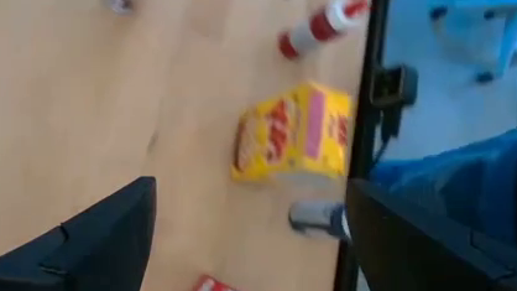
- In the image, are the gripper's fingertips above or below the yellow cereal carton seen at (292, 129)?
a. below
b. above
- a. below
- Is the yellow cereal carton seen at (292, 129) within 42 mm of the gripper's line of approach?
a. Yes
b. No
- b. No
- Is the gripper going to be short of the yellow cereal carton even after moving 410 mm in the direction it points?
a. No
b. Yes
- a. No
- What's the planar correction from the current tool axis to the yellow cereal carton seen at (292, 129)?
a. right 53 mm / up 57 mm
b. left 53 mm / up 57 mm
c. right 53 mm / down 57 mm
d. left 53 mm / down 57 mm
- c. right 53 mm / down 57 mm
